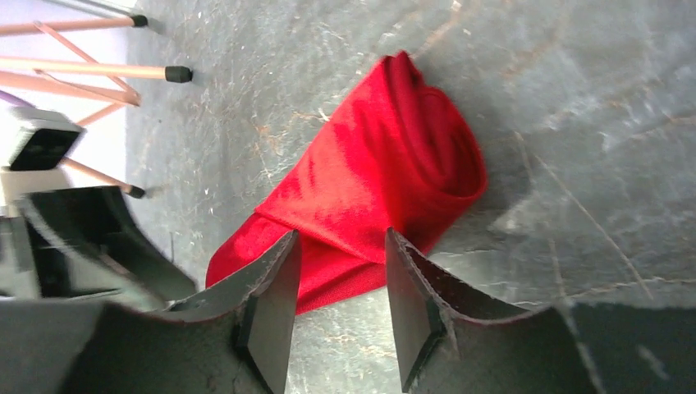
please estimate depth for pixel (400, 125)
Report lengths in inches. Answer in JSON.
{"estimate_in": 5.3}

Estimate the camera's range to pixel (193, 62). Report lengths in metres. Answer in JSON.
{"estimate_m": 0.417}

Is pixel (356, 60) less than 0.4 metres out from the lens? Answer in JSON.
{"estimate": true}

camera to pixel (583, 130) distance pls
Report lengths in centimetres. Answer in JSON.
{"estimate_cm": 11.7}

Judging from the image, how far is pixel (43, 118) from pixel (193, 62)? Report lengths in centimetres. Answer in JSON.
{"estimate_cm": 19.5}

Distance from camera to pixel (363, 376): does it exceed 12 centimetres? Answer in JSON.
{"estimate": true}

